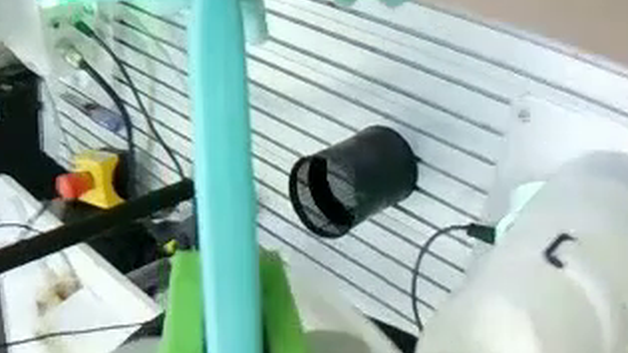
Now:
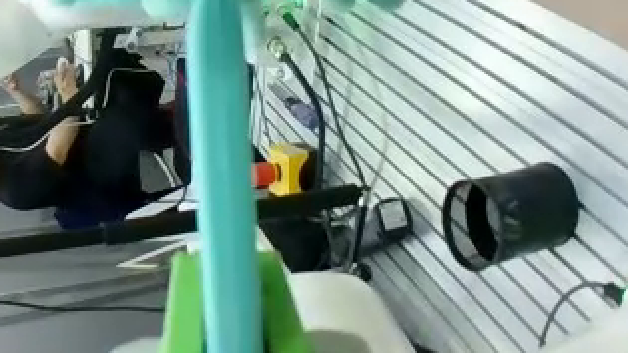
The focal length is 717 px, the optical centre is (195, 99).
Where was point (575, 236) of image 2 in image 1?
[417, 188]
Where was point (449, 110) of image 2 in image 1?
[264, 93]
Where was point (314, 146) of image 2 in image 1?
[122, 149]
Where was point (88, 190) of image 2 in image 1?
out of view
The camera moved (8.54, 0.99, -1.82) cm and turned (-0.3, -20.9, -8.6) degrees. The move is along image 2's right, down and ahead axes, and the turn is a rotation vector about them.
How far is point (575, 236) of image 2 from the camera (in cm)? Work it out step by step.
Match in image 1: (417, 188)
Lens distortion: too large to triangulate
Estimated depth ≈ 57.2 cm
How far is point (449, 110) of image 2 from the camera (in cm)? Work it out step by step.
Match in image 1: (264, 93)
Lens distortion: too large to triangulate
Estimated depth ≈ 74.7 cm
